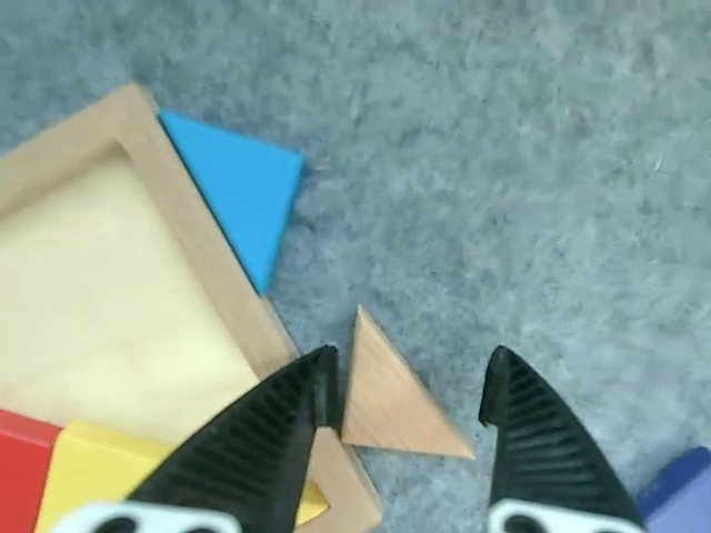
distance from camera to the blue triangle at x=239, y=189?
The depth is 118 mm.
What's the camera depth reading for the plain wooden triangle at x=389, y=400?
About 126 mm from the camera.
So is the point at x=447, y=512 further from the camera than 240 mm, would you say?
no
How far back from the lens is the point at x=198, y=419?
That's 133 mm.
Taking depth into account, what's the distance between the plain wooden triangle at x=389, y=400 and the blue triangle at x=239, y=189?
Close to 63 mm.
